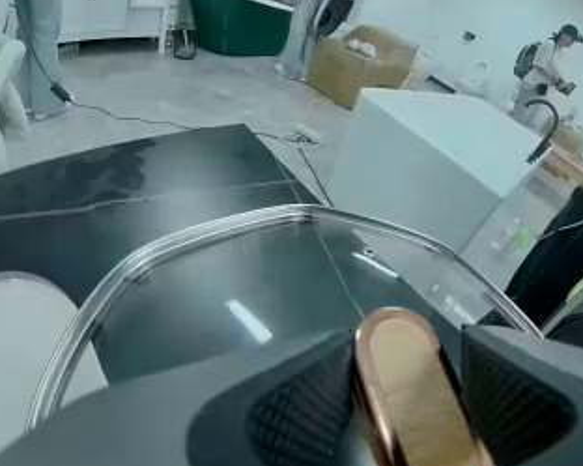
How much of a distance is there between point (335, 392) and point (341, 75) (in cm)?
259.8

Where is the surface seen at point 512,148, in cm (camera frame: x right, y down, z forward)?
(110.4, -42.5, 108.4)

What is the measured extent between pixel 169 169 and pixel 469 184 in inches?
35.25

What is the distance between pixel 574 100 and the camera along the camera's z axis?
2274mm

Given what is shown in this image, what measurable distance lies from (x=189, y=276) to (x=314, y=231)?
0.092 m

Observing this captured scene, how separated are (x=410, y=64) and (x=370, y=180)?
79.94 inches

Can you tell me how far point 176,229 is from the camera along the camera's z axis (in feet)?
0.676

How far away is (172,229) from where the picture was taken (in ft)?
0.675

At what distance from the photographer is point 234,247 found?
20.0cm

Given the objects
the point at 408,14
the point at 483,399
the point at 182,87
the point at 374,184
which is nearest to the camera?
the point at 483,399

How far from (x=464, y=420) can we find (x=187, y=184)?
0.774 feet

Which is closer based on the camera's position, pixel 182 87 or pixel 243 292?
pixel 243 292

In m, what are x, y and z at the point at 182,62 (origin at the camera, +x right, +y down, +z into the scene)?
(-1.068, -1.434, 2.360)

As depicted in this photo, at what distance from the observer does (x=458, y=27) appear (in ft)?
10.932

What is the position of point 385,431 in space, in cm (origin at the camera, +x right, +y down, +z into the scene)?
(2.8, 7.4, 9.1)

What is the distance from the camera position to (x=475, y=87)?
131.23 inches

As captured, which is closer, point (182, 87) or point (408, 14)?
point (182, 87)

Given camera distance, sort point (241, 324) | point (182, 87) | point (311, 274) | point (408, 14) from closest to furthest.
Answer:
1. point (241, 324)
2. point (311, 274)
3. point (182, 87)
4. point (408, 14)

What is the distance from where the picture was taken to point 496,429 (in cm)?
7.2

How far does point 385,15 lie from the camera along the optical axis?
356.6cm

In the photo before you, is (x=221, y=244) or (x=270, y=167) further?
(x=270, y=167)

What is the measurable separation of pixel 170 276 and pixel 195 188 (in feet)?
0.268

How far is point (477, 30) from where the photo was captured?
10.185 ft
